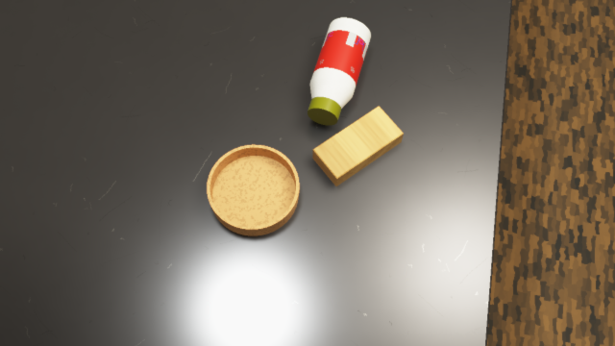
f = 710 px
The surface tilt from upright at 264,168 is 90 degrees.
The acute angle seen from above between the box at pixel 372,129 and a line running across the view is 36 degrees.
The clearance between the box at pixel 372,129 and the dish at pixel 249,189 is 24 mm.
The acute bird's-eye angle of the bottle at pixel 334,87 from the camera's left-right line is 74 degrees.
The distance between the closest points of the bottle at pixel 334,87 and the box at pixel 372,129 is 10 mm.
